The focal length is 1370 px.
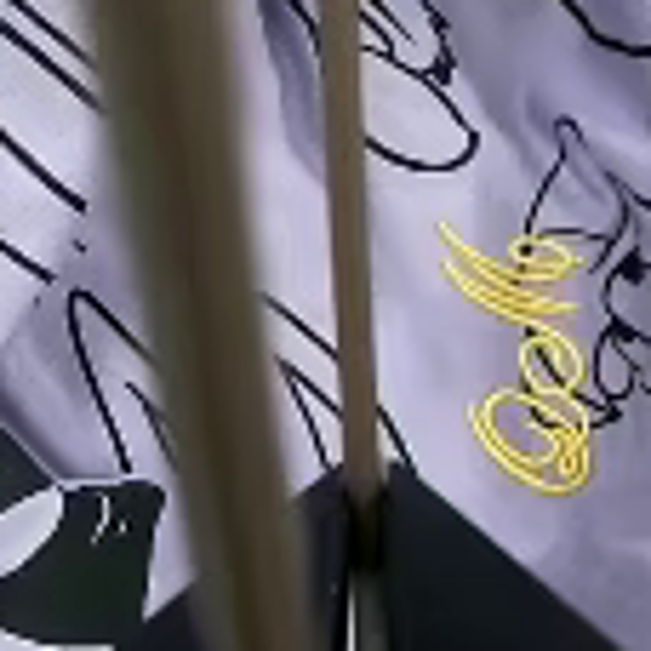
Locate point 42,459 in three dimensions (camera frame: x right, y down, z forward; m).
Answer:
(-0.056, 0.027, 0.274)

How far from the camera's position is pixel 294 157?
287 millimetres

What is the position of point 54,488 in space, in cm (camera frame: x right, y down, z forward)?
(-4.6, 2.8, 23.3)

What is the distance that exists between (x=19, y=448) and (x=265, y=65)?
0.330ft

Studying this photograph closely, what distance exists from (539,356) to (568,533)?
0.131ft

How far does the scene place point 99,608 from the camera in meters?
0.24

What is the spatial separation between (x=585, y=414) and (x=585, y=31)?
3.24 inches

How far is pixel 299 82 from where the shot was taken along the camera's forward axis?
288 mm

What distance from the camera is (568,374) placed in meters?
0.30

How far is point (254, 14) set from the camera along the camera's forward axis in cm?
28.5

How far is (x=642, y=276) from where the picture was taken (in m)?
0.28

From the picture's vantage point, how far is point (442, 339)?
29.4 cm

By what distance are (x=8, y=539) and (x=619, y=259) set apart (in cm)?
13.7

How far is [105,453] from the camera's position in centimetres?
27.7

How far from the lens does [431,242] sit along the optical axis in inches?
11.36

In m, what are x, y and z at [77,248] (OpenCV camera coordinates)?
(-0.050, -0.015, 0.275)

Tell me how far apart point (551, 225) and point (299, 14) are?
0.07 meters

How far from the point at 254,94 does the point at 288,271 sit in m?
0.04
